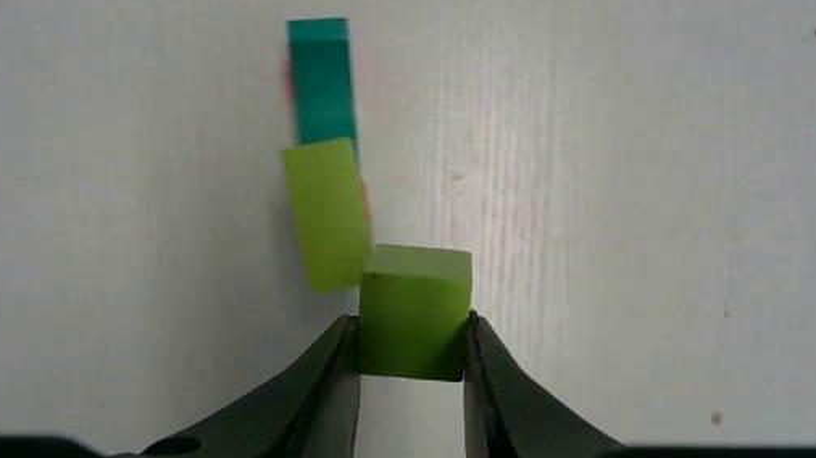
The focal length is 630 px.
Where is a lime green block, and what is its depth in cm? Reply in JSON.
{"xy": [416, 289], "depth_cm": 13.7}
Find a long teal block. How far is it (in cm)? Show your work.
Location: (320, 47)
Endpoints: (295, 88), (351, 83)
Apparent span = sqrt((351 - 295)^2 + (88 - 83)^2) = 56 px
Actual span ≈ 2.4 cm
Distance = focal length * actual span / apparent span = 630 * 2.4 / 56 = 27.0 cm
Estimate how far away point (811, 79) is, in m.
0.325
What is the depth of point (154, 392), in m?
0.308
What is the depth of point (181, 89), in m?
0.300
